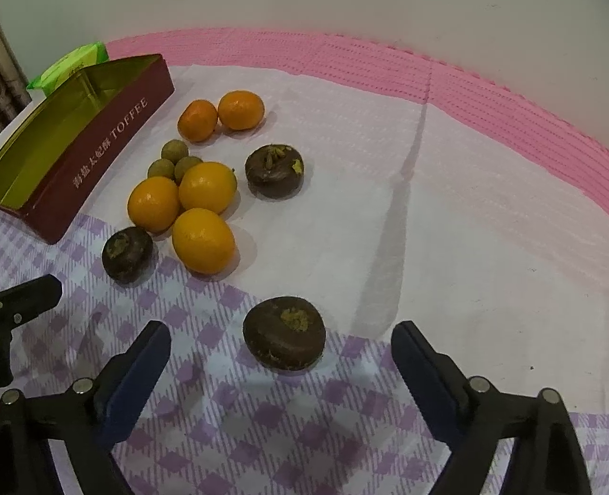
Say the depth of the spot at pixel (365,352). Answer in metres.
0.145 m

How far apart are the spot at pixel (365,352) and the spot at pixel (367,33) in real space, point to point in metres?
0.405 m

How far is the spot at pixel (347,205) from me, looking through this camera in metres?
0.197 m

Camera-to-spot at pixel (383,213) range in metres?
0.192 m

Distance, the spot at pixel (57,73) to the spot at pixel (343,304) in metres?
0.494 m

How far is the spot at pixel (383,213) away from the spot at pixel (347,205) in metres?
0.026 m

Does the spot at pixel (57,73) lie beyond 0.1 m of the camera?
yes

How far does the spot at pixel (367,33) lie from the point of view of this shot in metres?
0.328 m

